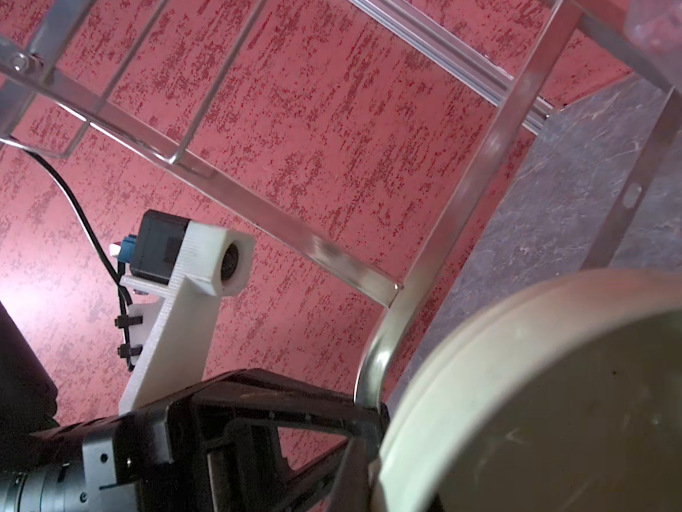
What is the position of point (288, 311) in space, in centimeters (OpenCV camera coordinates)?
(-8.1, 8.3, 64.8)

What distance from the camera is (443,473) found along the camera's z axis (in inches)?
2.51

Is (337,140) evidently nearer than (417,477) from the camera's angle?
No

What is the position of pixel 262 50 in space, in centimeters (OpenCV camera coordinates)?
(-12.1, -30.2, 61.2)

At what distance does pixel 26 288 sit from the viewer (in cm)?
65.0

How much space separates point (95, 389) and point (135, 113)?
408mm

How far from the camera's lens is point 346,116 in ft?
2.032

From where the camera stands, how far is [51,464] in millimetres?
190

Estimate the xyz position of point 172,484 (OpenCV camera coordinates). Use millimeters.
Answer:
(-64, 82, 162)

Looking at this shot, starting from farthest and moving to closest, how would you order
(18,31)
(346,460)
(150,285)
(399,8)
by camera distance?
1. (18,31)
2. (399,8)
3. (150,285)
4. (346,460)

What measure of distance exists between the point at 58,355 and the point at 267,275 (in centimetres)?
34.0

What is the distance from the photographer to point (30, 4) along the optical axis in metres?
0.610

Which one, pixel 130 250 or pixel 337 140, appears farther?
pixel 337 140

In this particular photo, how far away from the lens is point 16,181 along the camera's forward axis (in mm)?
634

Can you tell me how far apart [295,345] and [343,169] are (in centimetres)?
27.9

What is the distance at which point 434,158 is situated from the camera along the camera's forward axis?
2.048 ft

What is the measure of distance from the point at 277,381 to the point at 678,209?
274mm

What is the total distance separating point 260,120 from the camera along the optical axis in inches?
24.48

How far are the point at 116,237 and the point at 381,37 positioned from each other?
51.0cm

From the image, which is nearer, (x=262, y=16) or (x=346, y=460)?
(x=346, y=460)

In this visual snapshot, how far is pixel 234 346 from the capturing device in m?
0.653

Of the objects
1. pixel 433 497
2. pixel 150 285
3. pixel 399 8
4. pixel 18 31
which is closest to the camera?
pixel 433 497

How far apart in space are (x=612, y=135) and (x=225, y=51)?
547mm
